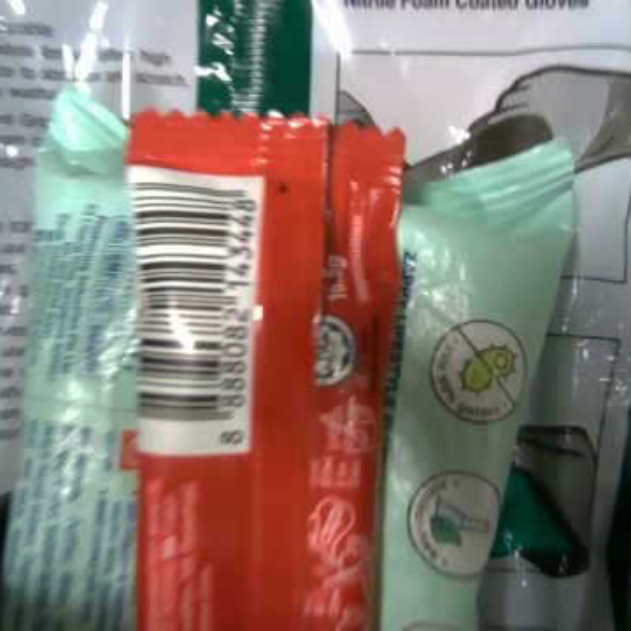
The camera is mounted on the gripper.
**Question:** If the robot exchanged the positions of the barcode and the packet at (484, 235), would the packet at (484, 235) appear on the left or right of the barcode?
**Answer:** left

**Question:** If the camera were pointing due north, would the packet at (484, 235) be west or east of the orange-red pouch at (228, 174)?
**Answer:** east

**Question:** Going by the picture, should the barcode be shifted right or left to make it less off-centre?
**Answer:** right

